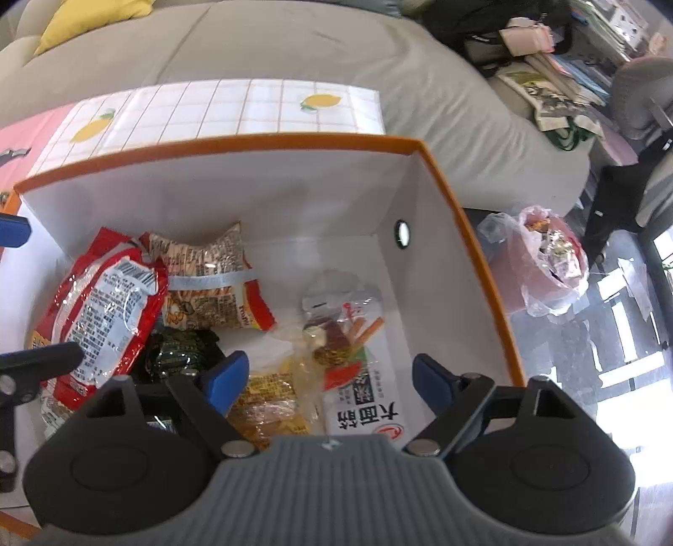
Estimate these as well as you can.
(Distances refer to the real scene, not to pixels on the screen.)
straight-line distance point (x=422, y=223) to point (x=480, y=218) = 62.8 centimeters
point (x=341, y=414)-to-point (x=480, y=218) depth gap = 52.5 centimeters
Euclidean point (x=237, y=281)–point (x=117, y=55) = 65.9 centimeters
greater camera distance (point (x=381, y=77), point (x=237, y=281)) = Point (x=381, y=77)
